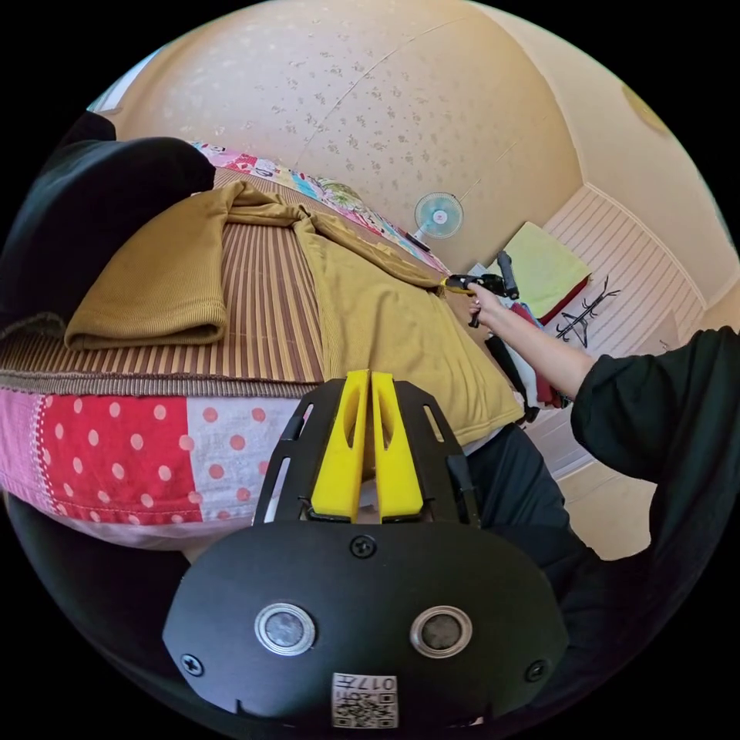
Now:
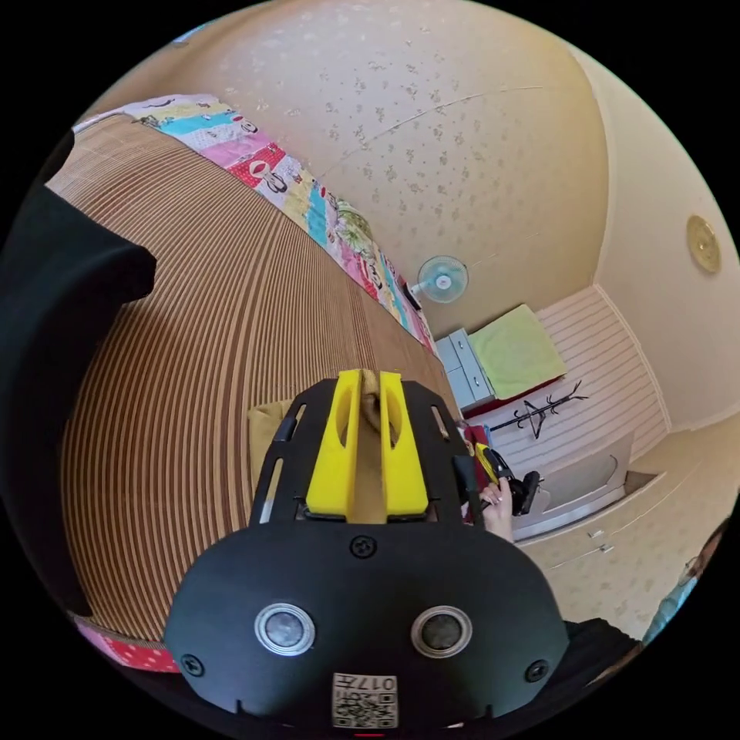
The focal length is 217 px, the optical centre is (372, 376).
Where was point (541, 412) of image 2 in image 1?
[581, 319]
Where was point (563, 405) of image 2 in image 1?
[599, 305]
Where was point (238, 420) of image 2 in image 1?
[283, 257]
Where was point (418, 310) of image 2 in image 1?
[427, 251]
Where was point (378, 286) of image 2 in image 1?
[381, 230]
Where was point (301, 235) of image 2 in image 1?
[298, 196]
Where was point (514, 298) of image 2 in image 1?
[516, 218]
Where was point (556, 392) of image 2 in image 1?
[589, 296]
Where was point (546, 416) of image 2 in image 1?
[587, 322]
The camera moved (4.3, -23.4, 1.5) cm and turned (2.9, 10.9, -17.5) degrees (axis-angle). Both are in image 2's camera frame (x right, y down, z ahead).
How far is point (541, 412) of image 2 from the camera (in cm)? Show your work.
Same point in image 1: (581, 319)
Lens distortion: too large to triangulate
Depth by eye: about 178.3 cm
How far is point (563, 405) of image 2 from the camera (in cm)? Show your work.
Same point in image 1: (599, 305)
Lens distortion: too large to triangulate
Depth by eye: about 171.7 cm
